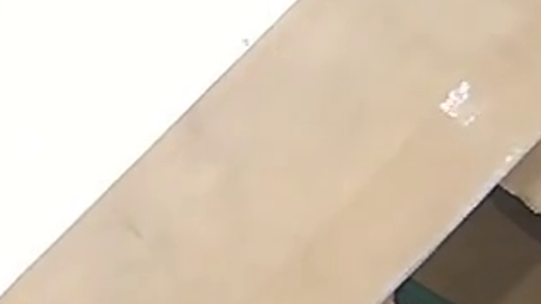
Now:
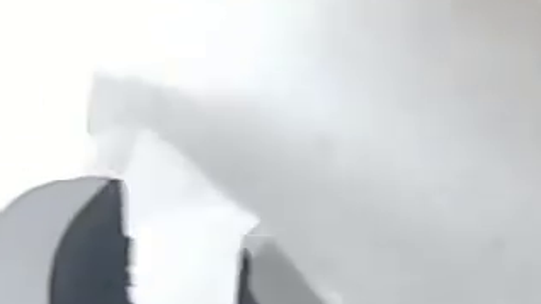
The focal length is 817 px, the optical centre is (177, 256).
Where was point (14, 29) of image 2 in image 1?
out of view
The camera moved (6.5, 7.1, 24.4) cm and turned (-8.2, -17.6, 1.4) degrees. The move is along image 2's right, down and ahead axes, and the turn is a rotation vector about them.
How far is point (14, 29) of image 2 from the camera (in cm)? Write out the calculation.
Same point in image 1: out of view, so can't triangulate
Depth by eye ≈ 28.2 cm
